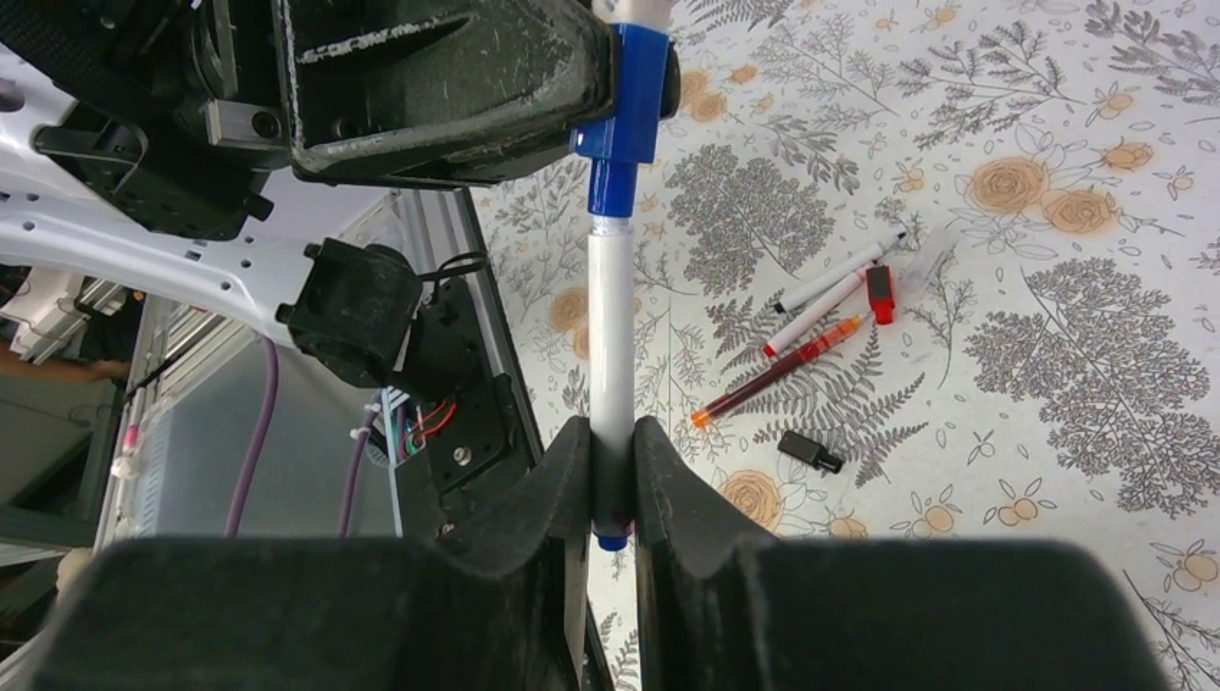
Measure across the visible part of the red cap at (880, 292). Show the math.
Physical size ≈ 3.5 cm
Edge pixels: (876, 266), (885, 324)
Size in pixels = sqrt((885 - 876)^2 + (324 - 266)^2) = 59 px
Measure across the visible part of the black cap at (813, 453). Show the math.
Physical size ≈ 3.4 cm
Edge pixels: (781, 438), (840, 467)
Size in pixels = sqrt((840 - 781)^2 + (467 - 438)^2) = 66 px
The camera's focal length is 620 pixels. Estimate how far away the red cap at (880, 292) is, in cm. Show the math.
Distance = focal length * physical size / size in pixels = 620 * 3.5 / 59 = 36.8 cm
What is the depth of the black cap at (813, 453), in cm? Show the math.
Distance = focal length * physical size / size in pixels = 620 * 3.4 / 66 = 31.9 cm
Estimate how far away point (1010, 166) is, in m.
0.359
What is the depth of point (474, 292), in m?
0.551
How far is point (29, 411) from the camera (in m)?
2.530
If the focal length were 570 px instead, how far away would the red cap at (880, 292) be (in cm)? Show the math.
Distance = focal length * physical size / size in pixels = 570 * 3.5 / 59 = 33.8 cm
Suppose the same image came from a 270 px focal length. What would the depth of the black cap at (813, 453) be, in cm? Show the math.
Distance = focal length * physical size / size in pixels = 270 * 3.4 / 66 = 13.9 cm
